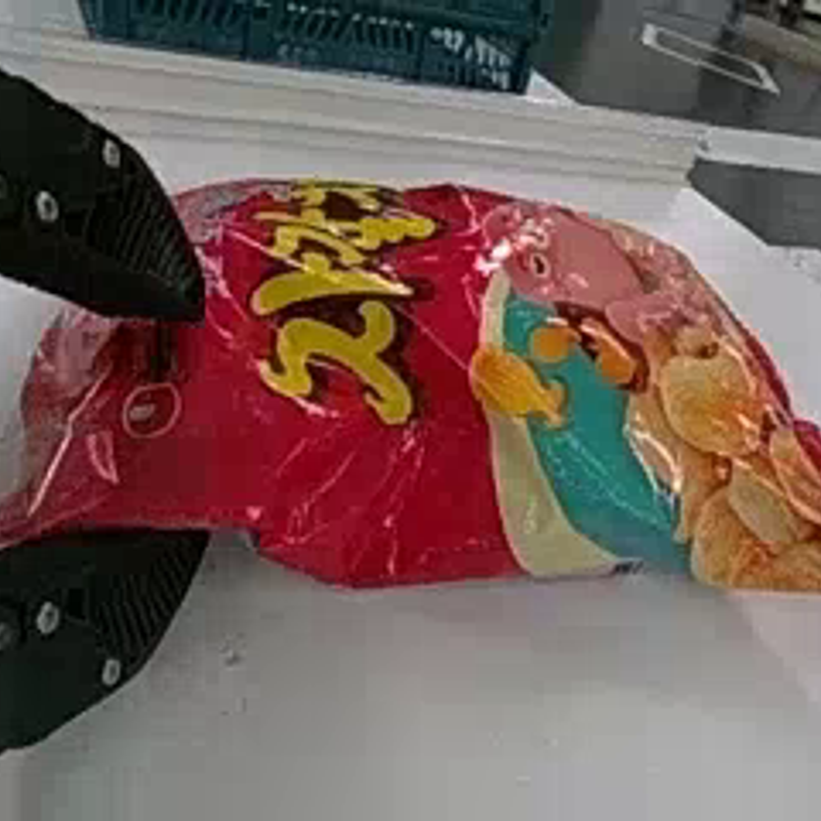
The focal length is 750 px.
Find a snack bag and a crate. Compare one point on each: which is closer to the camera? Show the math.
Snack bag: pixel (466, 398), depth ≈ 18.0 cm
Crate: pixel (333, 35), depth ≈ 47.3 cm
Depths: 18.0 < 47.3
Closer to the camera: snack bag
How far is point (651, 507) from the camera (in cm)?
18.5
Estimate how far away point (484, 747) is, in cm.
17.6
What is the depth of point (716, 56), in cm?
582.8
